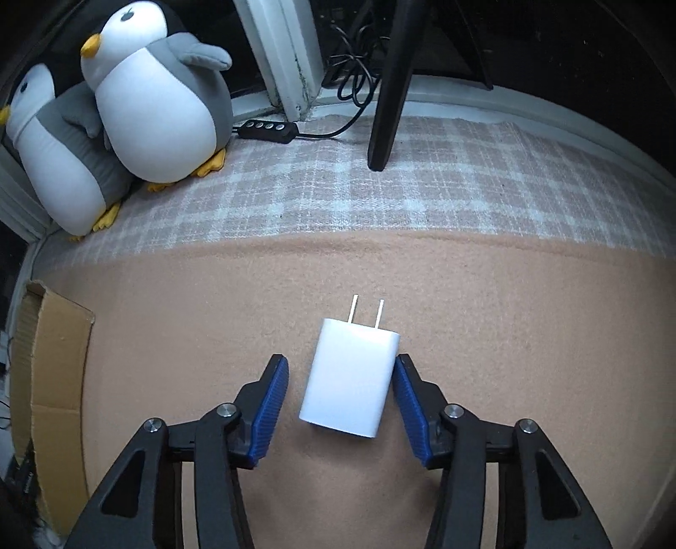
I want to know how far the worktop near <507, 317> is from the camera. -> 0.125 m
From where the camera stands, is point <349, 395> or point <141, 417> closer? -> Point <349, 395>
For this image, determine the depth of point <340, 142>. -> 0.195 m
